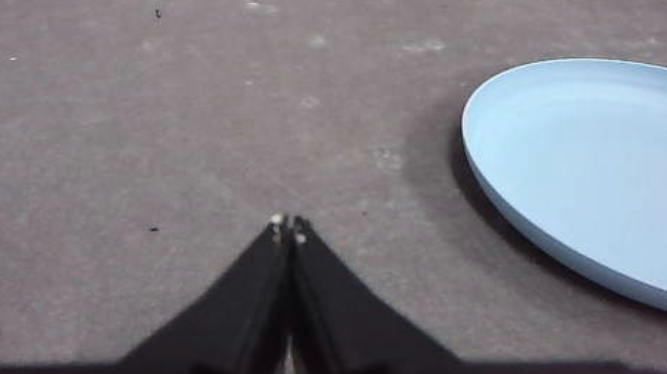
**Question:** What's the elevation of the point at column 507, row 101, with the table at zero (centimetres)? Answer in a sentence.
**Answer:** Its height is 1.6 cm.

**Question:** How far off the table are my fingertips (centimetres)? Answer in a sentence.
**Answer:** I'd estimate 12.0 cm.

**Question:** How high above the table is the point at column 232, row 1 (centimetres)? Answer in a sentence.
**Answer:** Its height is 0.0 cm.

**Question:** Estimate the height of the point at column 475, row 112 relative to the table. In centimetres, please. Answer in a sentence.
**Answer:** It's 2.2 cm up.

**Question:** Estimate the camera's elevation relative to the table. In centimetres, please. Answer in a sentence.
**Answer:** It's 21.4 cm up.

